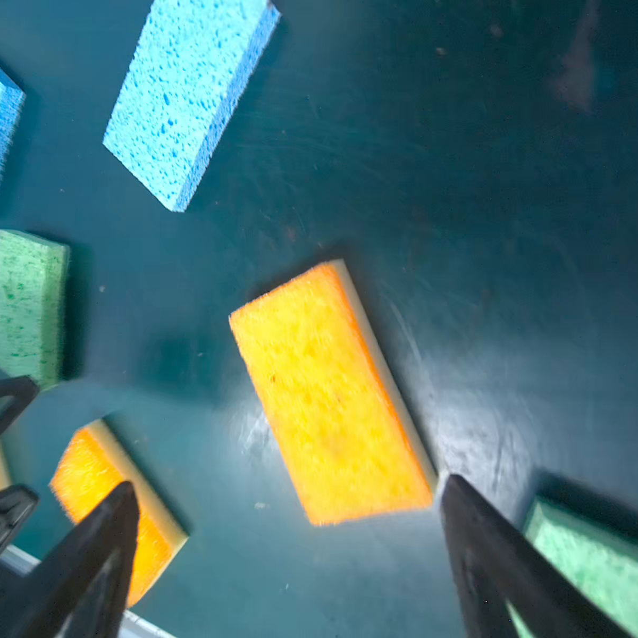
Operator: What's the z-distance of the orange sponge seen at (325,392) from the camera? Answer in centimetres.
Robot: ~18.5 cm
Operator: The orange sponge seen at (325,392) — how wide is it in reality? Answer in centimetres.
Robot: ~7.2 cm
